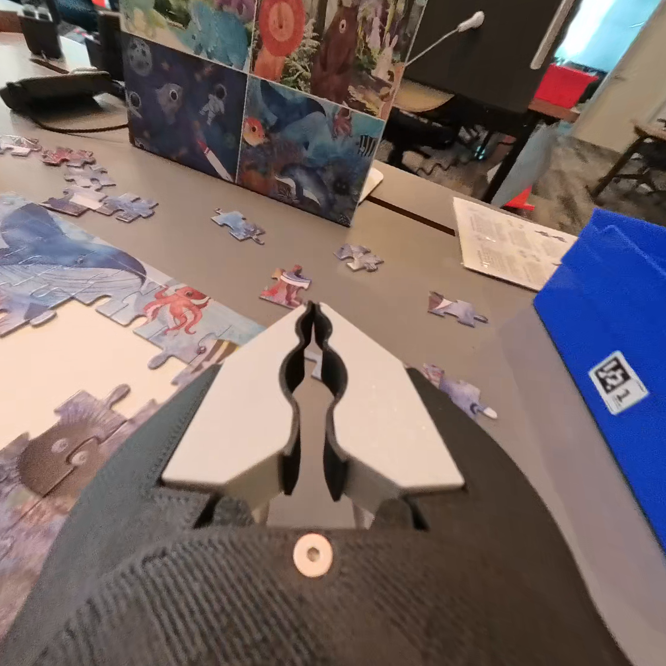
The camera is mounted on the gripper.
Can you tell me which is farther away, point (133, 652) or point (362, 57)? Answer in a sentence. -> Point (362, 57), it's more distant.
depth from camera for point (208, 317)
Tell me briefly. -> Depth: 23.6 centimetres.
Which has the lower depth value, point (479, 456) or point (613, 162)? Answer in a sentence. -> The nearer one is point (479, 456).
Depth estimate for point (601, 203), please. Answer in a sentence. -> It's roughly 336.5 centimetres from the lens.
distance from point (613, 162) to point (601, 203)? Tell me briefly. -> 256.0 centimetres or so.
is the camera less than 3.4 centimetres away from point (392, 417)
Write 1 for yes and 0 for no. -> 0
Could you work out the distance between point (208, 317) and point (362, 57)? Tell me briefly. -> Just about 27.9 centimetres.
